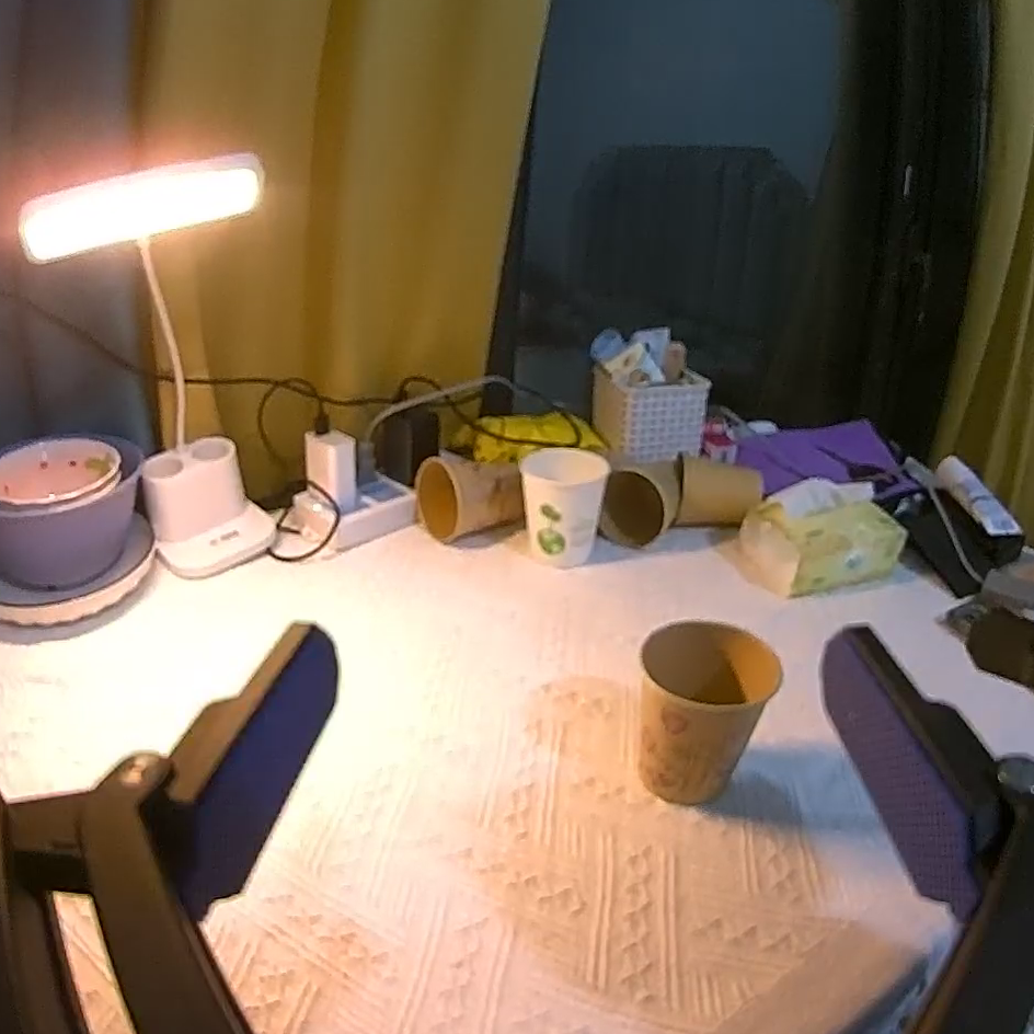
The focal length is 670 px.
object length the white paper cup at 564,481: 98 millimeters.
the desk lamp z distance from camera: 497 millimeters.
more distant: the brown paper cup at 710,678 or the white paper cup at 564,481: The white paper cup.
the white paper cup at 564,481 width, estimated: 60 millimeters.
